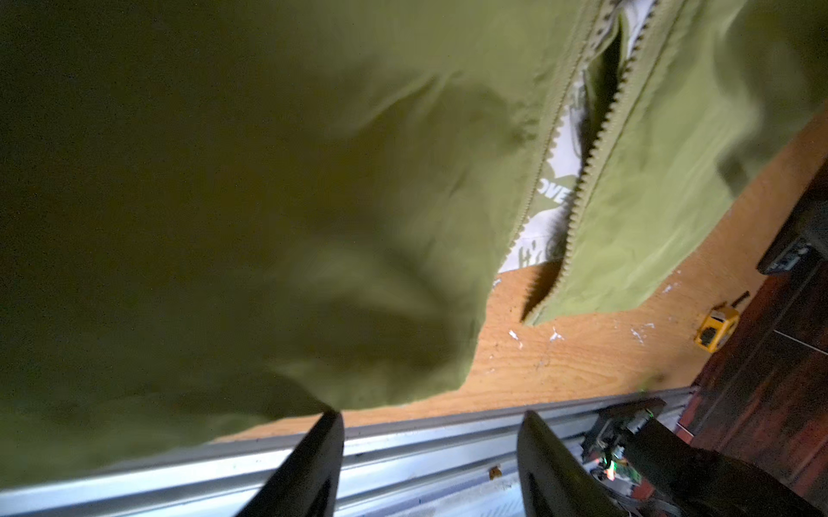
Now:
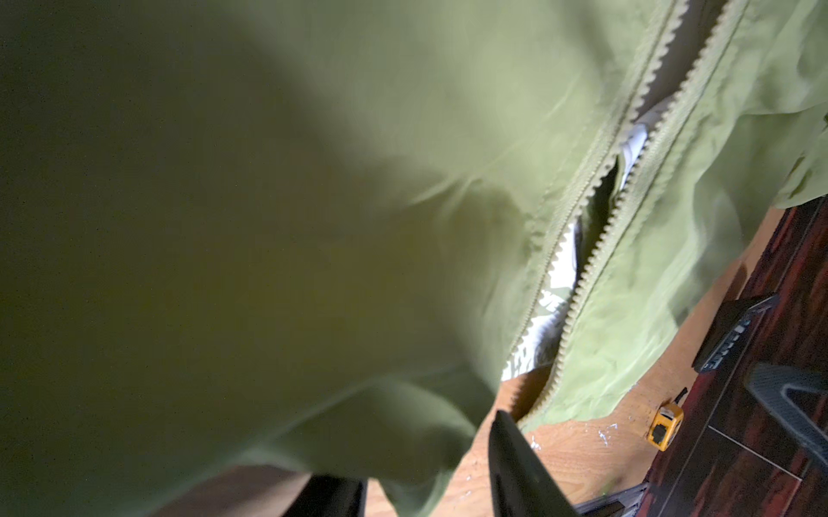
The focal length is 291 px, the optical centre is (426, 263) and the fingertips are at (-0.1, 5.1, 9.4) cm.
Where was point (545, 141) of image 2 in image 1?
[524, 14]
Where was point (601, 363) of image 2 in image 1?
[619, 253]
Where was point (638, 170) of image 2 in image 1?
[648, 32]
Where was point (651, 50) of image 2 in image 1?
out of view
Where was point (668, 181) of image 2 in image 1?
[683, 37]
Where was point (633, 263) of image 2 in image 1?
[644, 141]
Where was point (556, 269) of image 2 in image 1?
[555, 156]
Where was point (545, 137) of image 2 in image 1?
[523, 9]
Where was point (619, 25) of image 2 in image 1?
out of view
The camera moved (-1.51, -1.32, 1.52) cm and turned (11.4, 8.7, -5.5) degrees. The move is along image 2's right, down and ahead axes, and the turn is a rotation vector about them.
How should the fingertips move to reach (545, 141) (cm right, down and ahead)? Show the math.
In image 1: (524, 14)
Lens distortion: small
Corrected for the turn = (524, 14) rotated by (-11.4, -8.7, 5.5) degrees = (485, 114)
Shift in x = 485 - 545 = -60 px
Pixels from centre = 485 - 426 = 59 px
Depth = (focal length * move right - pixels from centre * move ahead) / shift = (291 * (-1.51) - 59 * 1.52) / (-60) = (-439.41 - 89.68) / (-60) = -529.09 / (-60) = 8.8 cm
Right of the camera: about 3.6 cm
Down from the camera: about -3.5 cm
Offset = (right, down, depth) - fingertips = (3.6, -3.5, 8.8) - (-0.1, 5.1, 9.4) = (3.7, -8.6, -0.6) cm
Would the fingertips close on that exact spot? no
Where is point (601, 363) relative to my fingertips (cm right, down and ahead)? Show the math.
In image 1: (619, 253)
Lens distortion: small
Corrected for the turn = (619, 253) rotated by (-11.4, -8.7, 5.5) degrees = (561, 325)
Shift in x = 561 - 601 = -40 px
Pixels from centre = 561 - 426 = 135 px
Depth = (focal length * move right - pixels from centre * move ahead) / shift = (291 * (-1.51) - 135 * 1.52) / (-40) = (-439.41 - 205.2) / (-40) = -644.61 / (-40) = 16.1 cm
Right of the camera: about 9.7 cm
Down from the camera: about 5.2 cm
Offset = (right, down, depth) - fingertips = (9.7, 5.2, 16.1) - (-0.1, 5.1, 9.4) = (9.8, 0.1, 6.7) cm
Would the fingertips close on that exact spot? no
